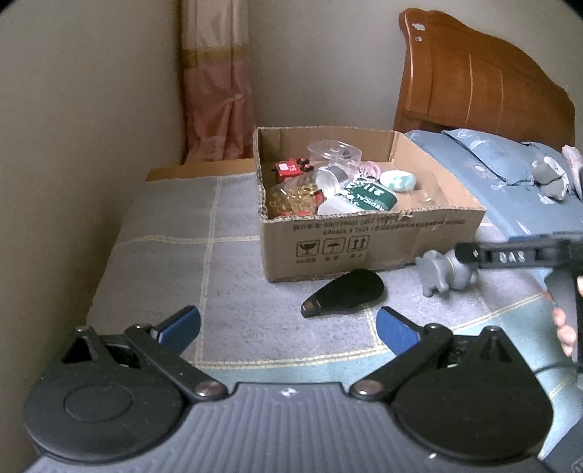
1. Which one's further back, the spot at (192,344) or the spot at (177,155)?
The spot at (177,155)
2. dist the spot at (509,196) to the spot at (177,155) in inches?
43.9 inches
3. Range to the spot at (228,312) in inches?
9.3 inches
